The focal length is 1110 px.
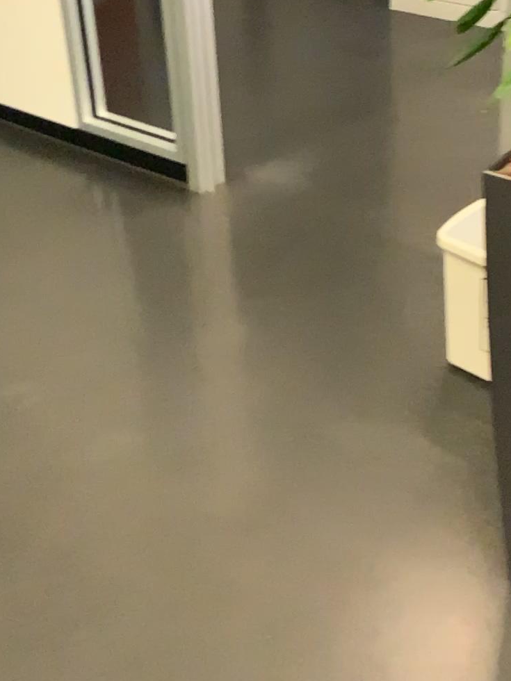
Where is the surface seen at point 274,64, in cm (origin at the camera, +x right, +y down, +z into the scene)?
(7, -100, 397)

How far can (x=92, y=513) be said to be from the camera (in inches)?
81.2

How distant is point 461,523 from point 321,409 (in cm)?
42

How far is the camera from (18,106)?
3.45m

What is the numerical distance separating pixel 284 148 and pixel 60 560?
1.73 metres

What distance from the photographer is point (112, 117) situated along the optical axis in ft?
10.9

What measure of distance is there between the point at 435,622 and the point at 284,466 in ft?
1.50

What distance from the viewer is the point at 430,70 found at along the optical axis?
383cm

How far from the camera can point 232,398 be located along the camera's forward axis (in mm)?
2334

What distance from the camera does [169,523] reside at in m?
2.03

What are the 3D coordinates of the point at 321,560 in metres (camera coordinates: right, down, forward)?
(0.11, 0.37, 1.93)

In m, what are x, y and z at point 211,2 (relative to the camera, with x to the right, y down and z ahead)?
(-0.18, -1.36, 4.36)

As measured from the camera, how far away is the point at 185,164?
3.11m

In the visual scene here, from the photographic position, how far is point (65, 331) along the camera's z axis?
2.57 m

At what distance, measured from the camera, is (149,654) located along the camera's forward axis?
179cm
